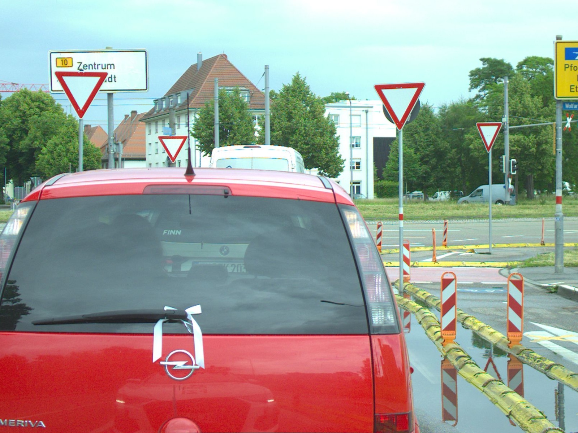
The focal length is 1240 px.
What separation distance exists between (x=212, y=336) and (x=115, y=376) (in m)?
0.34

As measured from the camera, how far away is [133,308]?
12.7 feet

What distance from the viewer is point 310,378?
395 cm

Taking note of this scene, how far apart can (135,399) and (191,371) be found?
0.22 m

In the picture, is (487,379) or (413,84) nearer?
(487,379)

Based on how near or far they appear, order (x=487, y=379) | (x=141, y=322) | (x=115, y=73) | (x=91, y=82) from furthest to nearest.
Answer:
(x=115, y=73) → (x=91, y=82) → (x=487, y=379) → (x=141, y=322)

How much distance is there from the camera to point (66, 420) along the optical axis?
12.9 ft

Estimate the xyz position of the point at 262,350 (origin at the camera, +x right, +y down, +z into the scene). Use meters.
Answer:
(-0.09, 0.43, 3.96)

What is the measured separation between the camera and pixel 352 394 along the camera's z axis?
396cm

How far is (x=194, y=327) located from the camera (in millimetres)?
3937

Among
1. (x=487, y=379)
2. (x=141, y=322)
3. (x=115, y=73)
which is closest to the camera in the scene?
(x=141, y=322)

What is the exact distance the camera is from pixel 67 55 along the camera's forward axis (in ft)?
75.3

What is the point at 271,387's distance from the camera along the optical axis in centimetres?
391

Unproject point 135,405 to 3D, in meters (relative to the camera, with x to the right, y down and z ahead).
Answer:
(-0.48, 0.59, 3.91)

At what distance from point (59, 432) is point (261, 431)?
2.10 ft

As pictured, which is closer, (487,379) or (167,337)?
(167,337)

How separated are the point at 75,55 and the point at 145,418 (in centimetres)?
1972

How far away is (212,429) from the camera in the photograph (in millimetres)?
3896

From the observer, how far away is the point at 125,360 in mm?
3919

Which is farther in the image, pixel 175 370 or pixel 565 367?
pixel 565 367

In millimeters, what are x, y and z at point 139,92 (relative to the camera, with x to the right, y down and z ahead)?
(-2814, -2314, 23233)

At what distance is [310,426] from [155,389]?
506 mm

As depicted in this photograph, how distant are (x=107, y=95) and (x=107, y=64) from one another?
4.16 m
